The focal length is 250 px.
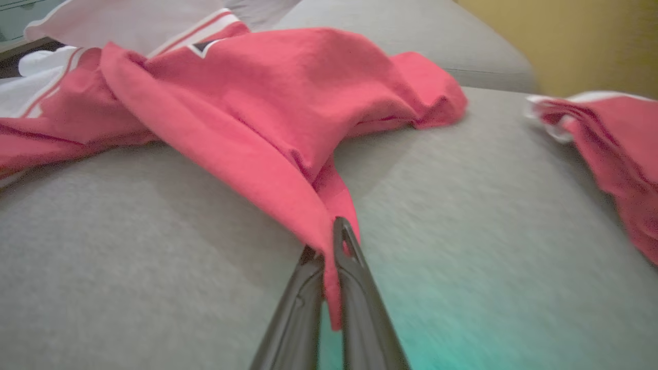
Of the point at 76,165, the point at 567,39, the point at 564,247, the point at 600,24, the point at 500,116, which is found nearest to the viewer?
the point at 564,247

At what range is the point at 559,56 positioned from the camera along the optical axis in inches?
15.71

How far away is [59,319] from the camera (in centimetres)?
9.8

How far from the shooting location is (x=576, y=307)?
10.2 cm

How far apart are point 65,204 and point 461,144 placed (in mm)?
248

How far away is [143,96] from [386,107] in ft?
0.450

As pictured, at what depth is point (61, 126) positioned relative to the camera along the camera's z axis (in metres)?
0.148

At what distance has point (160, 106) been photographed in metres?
0.123

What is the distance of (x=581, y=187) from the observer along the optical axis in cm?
15.0

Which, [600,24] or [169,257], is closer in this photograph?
[169,257]

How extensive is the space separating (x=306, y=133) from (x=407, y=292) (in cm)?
8.9

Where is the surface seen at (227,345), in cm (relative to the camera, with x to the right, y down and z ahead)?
(-3.7, 5.2, 9.3)

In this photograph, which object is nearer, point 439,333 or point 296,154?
point 439,333

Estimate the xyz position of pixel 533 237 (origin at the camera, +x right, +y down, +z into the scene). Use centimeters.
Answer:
(10.3, 1.6, 12.5)

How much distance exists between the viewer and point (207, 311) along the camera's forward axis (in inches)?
3.92

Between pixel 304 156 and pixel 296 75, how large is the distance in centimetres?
4.7

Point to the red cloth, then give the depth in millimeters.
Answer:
(247, 112), 136 millimeters

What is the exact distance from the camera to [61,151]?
0.506 feet
